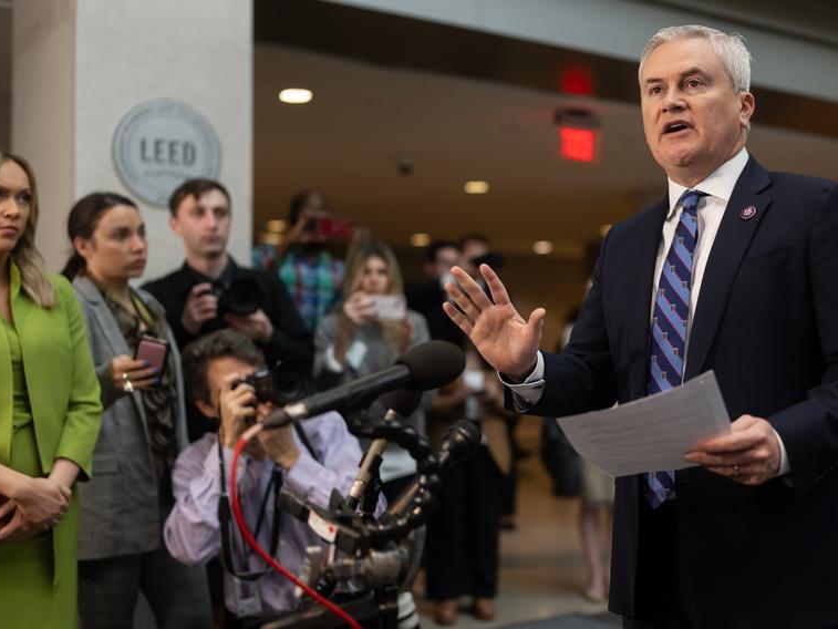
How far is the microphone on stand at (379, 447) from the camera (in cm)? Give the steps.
Opposite edges: (407, 389), (364, 508)
Real span parallel to the image plane ≈ 16.0 cm
Span in pixels = √((407 - 364)² + (508 - 389)²) = 127 px
Focal length ≈ 1020 px
Distance = focal length × real span / span in pixels = 1020 × 16.0 / 127 = 128.5 cm
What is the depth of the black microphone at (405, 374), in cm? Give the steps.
Opposite edges: (264, 418), (462, 368)
Real span parallel to the image plane ≈ 24.6 cm
Span in pixels = √((462 - 264)² + (418 - 368)²) = 204 px
Distance = focal length × real span / span in pixels = 1020 × 24.6 / 204 = 123.0 cm
